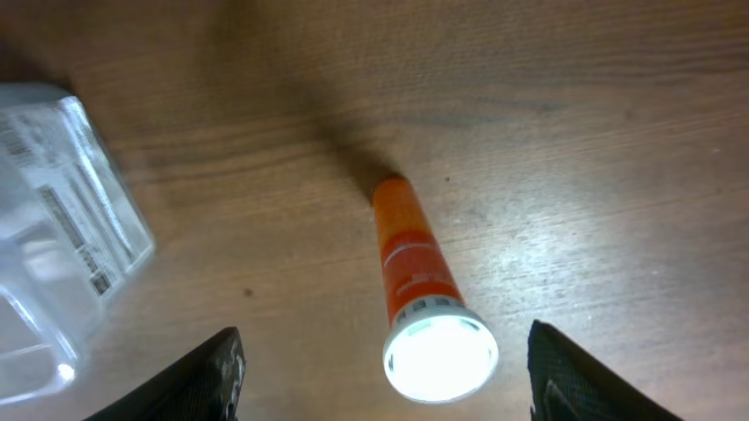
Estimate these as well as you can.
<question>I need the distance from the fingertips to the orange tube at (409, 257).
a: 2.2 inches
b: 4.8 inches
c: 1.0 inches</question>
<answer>a</answer>
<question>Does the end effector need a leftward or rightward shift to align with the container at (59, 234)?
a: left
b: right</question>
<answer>a</answer>
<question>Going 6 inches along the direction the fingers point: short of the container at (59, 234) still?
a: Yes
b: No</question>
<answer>b</answer>
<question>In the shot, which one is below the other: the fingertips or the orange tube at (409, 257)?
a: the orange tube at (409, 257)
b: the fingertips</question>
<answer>b</answer>
